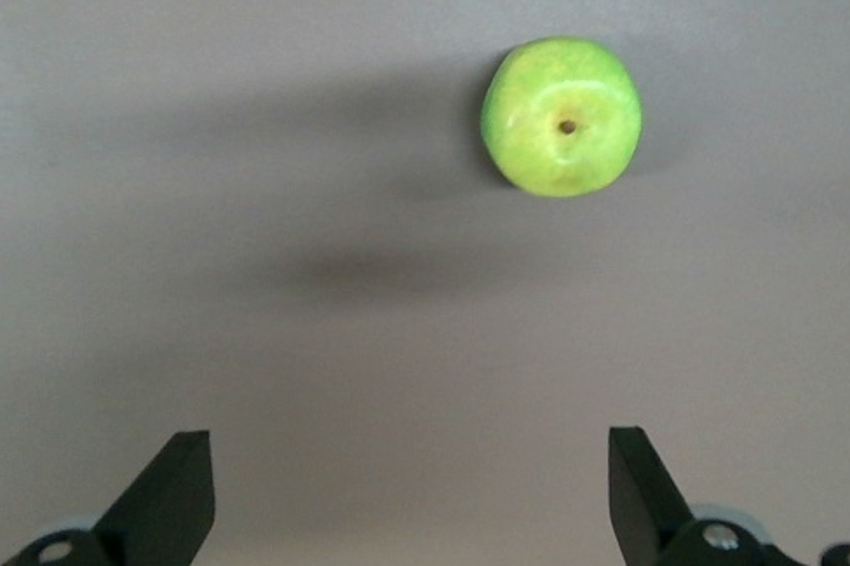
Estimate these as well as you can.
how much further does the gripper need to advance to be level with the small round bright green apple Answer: 16.5 centimetres
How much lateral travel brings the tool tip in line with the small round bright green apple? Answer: right 6.3 centimetres
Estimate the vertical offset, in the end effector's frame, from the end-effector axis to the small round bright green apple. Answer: up 8.3 centimetres
